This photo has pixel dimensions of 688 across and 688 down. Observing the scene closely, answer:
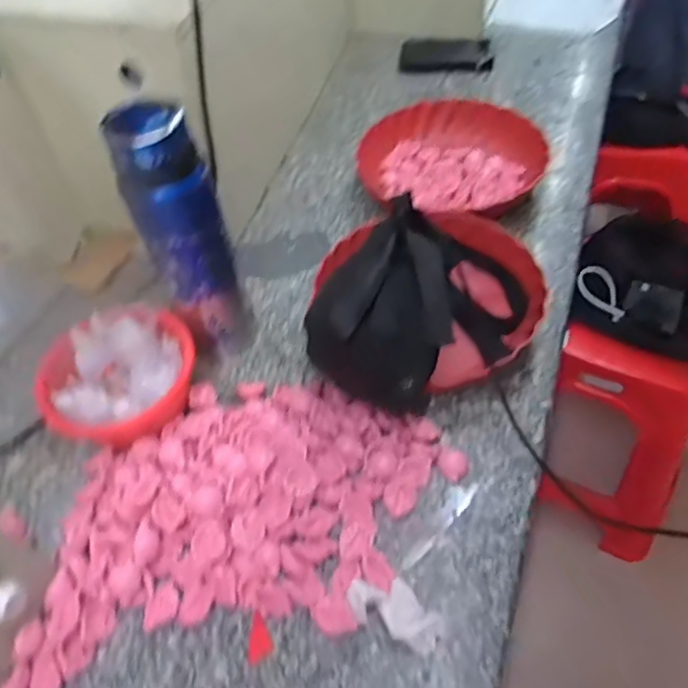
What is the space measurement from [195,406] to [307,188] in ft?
1.264

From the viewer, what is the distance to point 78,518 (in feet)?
1.820

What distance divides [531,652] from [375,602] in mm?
931

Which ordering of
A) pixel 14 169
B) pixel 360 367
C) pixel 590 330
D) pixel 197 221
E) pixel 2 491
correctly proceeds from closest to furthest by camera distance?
1. pixel 360 367
2. pixel 197 221
3. pixel 2 491
4. pixel 14 169
5. pixel 590 330

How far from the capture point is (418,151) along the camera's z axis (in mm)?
865

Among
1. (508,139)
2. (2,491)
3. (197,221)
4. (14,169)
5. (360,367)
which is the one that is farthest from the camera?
(508,139)

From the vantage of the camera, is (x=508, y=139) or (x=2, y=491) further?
(x=508, y=139)

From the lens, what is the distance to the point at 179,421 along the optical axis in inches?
24.00

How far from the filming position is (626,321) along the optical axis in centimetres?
95.0

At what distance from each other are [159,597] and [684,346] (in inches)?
33.82

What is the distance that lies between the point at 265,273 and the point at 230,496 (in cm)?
31.4

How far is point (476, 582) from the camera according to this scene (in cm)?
50.2

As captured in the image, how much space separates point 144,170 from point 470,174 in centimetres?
48.0

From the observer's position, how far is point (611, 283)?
971 mm

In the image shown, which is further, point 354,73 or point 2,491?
point 354,73

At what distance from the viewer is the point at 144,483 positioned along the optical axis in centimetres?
55.0

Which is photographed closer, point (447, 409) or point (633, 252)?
point (447, 409)

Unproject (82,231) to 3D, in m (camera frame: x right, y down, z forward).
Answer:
(-0.339, -0.145, 0.780)

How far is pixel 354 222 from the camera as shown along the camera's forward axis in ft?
2.624

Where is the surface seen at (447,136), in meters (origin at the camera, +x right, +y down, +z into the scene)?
(0.152, -0.304, 0.884)

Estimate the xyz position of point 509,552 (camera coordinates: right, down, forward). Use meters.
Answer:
(0.141, 0.177, 0.511)

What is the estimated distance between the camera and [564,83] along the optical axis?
956 mm

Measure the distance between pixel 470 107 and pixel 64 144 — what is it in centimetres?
53.8
